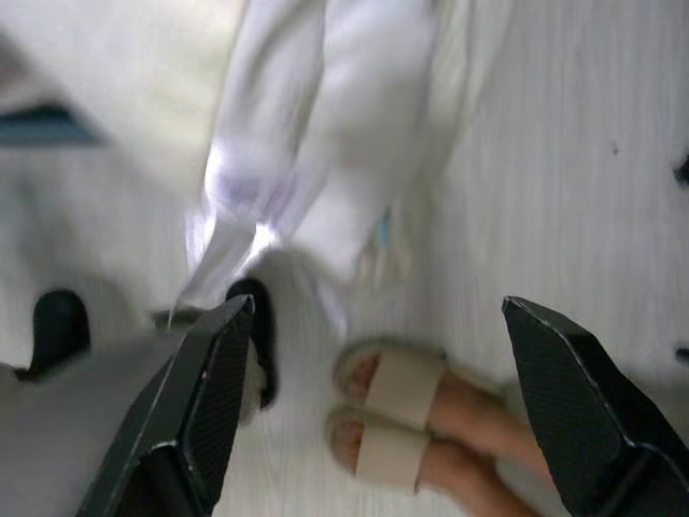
The range from the camera to the spot at (x=505, y=267) is 65.6 centimetres.
From the lens, the spot at (x=225, y=415) is about 8.5 centimetres away.
Depth-wise, the spot at (x=121, y=239) exceeds the spot at (x=239, y=369) by 48.2 centimetres.
